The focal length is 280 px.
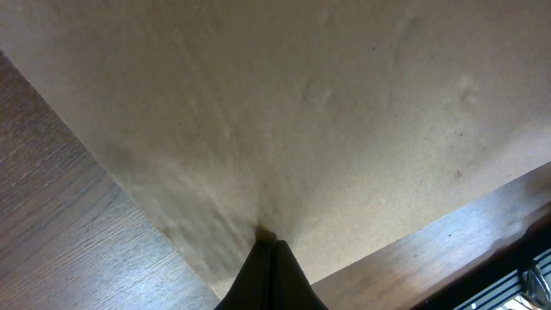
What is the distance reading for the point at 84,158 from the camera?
6.51 inches

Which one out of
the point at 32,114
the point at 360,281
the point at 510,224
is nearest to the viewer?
the point at 32,114

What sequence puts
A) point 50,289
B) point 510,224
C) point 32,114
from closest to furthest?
1. point 32,114
2. point 50,289
3. point 510,224

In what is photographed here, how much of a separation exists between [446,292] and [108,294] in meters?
0.359

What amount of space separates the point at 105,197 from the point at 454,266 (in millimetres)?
354

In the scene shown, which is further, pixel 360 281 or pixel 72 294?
pixel 360 281

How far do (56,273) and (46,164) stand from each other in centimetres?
8.5

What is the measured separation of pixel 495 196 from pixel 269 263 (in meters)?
0.303

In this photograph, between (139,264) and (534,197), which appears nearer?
(139,264)

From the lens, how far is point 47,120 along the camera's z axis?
0.152m

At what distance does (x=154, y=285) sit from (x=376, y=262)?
0.203 m

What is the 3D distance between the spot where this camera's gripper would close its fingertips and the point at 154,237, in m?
0.138

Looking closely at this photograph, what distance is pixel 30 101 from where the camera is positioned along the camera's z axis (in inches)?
5.77

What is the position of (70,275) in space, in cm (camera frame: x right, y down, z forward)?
(-14.6, 8.5, 19.6)

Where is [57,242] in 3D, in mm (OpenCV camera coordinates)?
(-145, 57, 183)

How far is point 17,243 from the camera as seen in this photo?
17.7 centimetres

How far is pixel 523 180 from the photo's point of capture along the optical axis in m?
0.278

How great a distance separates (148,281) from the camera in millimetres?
215

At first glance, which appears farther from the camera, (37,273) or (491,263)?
(491,263)

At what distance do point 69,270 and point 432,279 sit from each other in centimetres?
34.9

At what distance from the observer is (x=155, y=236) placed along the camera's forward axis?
0.200 meters

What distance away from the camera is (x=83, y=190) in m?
0.173

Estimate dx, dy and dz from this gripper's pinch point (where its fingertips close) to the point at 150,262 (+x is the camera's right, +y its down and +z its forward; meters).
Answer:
(-0.093, 0.046, 0.113)

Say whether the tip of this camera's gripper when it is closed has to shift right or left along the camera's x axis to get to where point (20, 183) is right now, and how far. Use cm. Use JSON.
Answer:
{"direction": "left", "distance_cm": 14.9}

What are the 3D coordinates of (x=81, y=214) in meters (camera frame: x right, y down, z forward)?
(-0.126, 0.038, 0.179)

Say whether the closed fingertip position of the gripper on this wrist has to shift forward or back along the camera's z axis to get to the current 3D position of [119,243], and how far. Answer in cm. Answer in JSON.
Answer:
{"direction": "forward", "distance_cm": 10.0}

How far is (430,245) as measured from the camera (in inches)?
11.25
